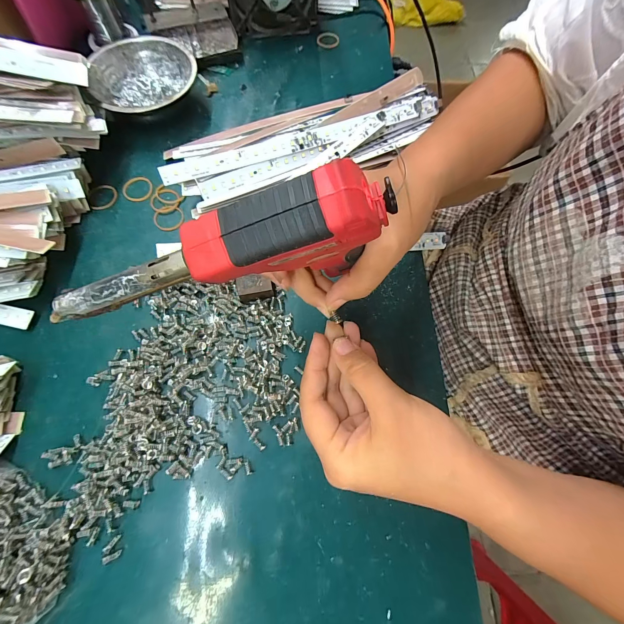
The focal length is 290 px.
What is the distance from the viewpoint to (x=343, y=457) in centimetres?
16.8

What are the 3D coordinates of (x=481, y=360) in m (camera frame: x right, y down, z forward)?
(0.178, 0.050, 0.310)

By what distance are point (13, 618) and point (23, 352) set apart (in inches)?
7.38

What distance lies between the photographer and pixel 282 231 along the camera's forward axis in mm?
119

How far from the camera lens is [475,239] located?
1.090 feet

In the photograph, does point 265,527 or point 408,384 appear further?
point 408,384

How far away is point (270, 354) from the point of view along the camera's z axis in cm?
26.5

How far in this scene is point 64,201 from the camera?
11.89 inches

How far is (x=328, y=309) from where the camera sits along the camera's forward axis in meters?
0.21

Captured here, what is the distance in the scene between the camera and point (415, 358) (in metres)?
0.27

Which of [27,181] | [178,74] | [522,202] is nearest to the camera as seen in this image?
[522,202]

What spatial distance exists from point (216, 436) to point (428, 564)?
0.614 feet

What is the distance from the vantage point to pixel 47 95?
296mm

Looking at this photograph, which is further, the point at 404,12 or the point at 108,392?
the point at 404,12

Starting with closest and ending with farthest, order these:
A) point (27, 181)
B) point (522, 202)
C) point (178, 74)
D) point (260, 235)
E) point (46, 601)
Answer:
point (260, 235), point (46, 601), point (522, 202), point (27, 181), point (178, 74)

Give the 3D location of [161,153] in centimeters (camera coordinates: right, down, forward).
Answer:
(-17.9, -18.8, 35.1)

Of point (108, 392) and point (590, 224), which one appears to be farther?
point (108, 392)

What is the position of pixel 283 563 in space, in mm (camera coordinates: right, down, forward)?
(-21, 184, 215)

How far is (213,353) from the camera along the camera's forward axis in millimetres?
264

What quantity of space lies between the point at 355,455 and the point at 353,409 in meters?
0.05

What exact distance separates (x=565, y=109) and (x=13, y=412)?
529mm

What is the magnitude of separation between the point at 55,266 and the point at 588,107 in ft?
1.57

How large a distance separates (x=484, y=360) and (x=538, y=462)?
0.11 meters
